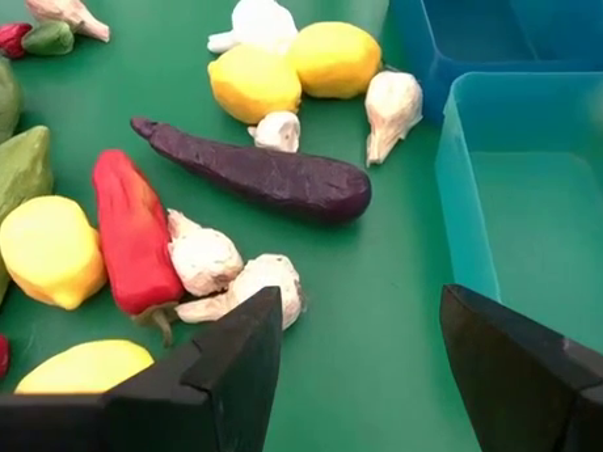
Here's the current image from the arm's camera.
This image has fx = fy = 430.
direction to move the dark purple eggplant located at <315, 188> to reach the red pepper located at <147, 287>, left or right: left
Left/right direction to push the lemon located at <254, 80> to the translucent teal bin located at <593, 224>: right.
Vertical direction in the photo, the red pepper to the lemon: up.
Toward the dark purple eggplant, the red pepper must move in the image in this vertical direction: up.
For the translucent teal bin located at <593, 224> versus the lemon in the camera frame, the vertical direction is down.
